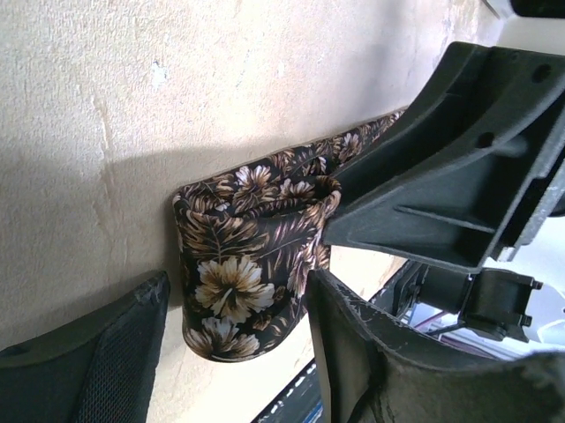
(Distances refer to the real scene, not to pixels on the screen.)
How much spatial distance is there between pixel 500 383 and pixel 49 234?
0.378 feet

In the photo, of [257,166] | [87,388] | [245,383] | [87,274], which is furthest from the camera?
[245,383]

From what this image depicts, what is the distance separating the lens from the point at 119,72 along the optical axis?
0.373 ft

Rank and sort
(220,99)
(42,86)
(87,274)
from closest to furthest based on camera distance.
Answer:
(42,86), (87,274), (220,99)

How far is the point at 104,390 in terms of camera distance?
0.082m

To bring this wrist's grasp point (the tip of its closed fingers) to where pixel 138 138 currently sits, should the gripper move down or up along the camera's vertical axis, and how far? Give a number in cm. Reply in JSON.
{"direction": "up", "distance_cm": 5.1}

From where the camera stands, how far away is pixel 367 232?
7.17 inches

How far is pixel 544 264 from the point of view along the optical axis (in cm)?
72.7

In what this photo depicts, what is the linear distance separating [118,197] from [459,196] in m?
0.151

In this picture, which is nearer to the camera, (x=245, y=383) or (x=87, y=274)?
(x=87, y=274)

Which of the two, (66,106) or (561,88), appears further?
(561,88)

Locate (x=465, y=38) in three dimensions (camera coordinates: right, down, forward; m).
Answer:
(0.211, -0.200, 0.446)

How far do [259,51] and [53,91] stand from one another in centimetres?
9.1

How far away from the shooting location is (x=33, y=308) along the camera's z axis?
4.35 inches

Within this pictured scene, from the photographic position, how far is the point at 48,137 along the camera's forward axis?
101 mm

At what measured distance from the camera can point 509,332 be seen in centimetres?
46.9

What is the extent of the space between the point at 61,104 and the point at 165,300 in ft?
0.239

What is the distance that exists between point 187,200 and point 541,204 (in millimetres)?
161

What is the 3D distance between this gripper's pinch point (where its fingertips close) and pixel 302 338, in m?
0.167

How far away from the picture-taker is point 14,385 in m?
0.052

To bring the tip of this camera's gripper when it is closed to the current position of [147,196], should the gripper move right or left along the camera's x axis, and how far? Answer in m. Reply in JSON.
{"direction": "left", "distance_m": 0.034}

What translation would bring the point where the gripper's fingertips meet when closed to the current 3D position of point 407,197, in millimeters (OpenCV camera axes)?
(72, -33, 31)

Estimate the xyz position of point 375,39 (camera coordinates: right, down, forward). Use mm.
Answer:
(61, -114, 254)

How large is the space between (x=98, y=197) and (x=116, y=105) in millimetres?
30

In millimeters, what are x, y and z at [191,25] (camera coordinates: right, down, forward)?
(-32, -65, 131)

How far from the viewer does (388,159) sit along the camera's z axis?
0.203m
